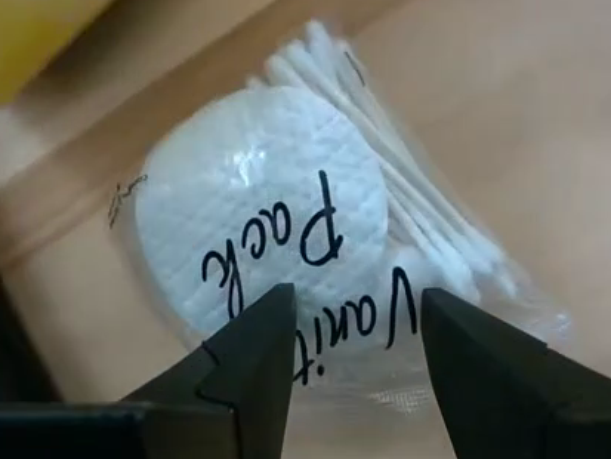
farther from camera: pixel (148, 114) or pixel (280, 185)?
pixel (148, 114)
Give me the depth of pixel (272, 228). (in mm) Roughly is fine. Just the number.
107
Checking: how far is pixel (36, 45) from my camera right now? (in mm) Roughly is fine. Just the number.
112
Is pixel (27, 157) less than 250 mm out from the lens? True or false?
true
How far back from the lens is pixel (357, 301)? (in mm) Roughly is fine. Just the number.
107
Give me the direct distance from pixel (272, 228) to pixel (27, 157). (in mm) Roughly is fine. Just the number.
96
How far away from the viewer does pixel (372, 350) sit? (in mm) Roughly is fine. Just the number.
111
